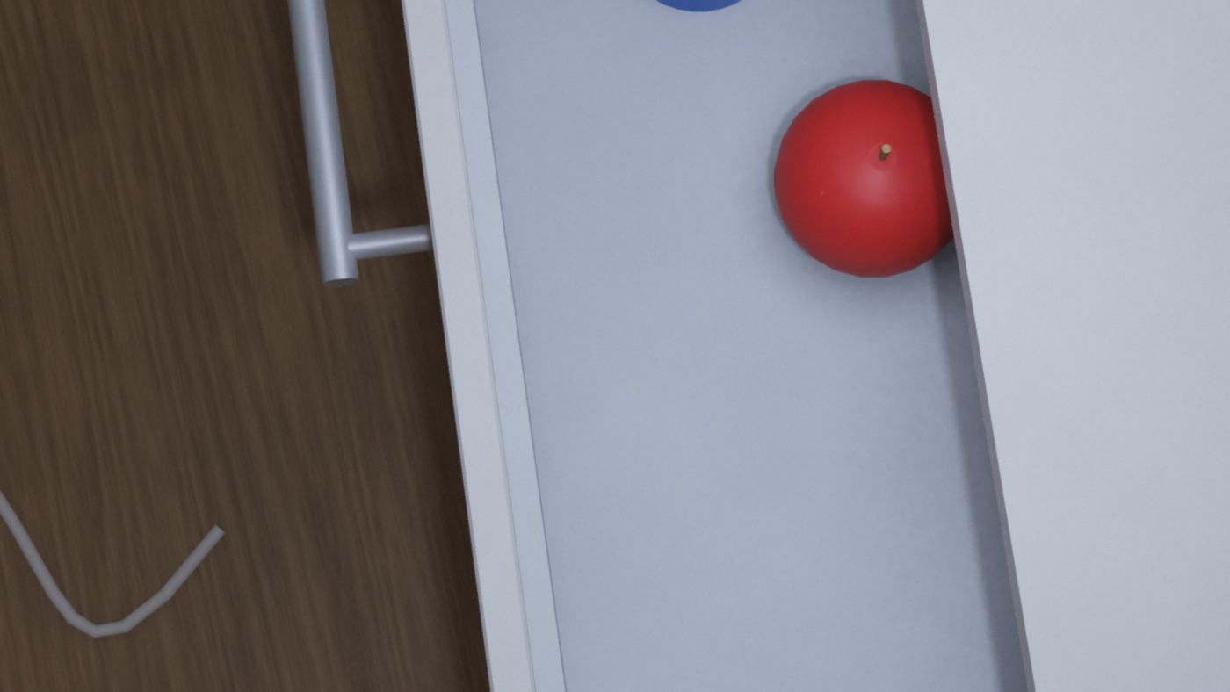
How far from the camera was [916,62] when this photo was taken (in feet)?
2.734

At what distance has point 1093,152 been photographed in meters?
0.727

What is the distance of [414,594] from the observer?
44.22 inches

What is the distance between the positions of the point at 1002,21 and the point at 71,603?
55.3 cm

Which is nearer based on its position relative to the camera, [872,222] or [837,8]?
[872,222]

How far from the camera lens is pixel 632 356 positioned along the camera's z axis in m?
0.817

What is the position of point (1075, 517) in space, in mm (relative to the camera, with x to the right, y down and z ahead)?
(124, 46, 710)

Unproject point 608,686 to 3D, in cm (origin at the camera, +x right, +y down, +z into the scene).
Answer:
(-0.2, 10.3, 80.0)

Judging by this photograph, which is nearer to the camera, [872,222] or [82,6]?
[872,222]

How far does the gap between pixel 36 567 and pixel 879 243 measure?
0.487 metres

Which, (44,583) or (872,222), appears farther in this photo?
(44,583)

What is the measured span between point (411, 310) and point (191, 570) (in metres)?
0.146

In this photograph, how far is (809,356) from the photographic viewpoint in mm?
817

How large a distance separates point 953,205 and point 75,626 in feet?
1.730

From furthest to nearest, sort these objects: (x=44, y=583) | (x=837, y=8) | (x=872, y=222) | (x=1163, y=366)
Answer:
(x=44, y=583) → (x=837, y=8) → (x=872, y=222) → (x=1163, y=366)

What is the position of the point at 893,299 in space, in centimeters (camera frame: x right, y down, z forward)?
(8.7, -1.4, 82.0)

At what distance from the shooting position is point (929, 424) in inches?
32.04

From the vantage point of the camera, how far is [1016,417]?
2.345ft

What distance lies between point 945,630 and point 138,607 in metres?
0.438

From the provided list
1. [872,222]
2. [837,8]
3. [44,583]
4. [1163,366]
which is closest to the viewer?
[1163,366]

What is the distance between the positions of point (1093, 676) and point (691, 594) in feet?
0.479

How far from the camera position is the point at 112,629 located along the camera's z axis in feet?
3.656

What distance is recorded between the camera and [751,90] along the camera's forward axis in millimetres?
831
